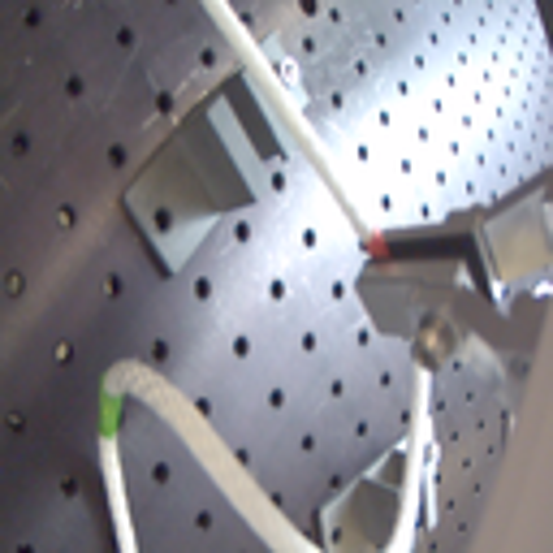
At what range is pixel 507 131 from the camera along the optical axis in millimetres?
319

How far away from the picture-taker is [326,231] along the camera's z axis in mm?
206

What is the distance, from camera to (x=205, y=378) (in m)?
0.17

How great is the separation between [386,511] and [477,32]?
0.26 metres

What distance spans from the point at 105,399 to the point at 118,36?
10.1 cm

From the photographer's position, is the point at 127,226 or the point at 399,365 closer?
the point at 127,226

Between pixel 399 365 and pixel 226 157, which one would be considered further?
pixel 399 365

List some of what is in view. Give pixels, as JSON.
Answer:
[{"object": "cable", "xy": [291, 118]}, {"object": "green band", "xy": [114, 412]}]

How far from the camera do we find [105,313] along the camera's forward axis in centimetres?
14.8

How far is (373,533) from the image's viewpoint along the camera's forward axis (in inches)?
8.35

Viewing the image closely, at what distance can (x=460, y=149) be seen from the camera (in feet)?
0.90

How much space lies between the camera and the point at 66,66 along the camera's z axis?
0.14 metres

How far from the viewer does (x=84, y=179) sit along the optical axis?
143 millimetres

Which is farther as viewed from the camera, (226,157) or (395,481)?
(395,481)

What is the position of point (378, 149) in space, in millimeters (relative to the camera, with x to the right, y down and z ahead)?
(50, -51, 228)

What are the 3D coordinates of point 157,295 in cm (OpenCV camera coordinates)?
(-4.4, 0.4, 15.9)

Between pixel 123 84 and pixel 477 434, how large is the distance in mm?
267
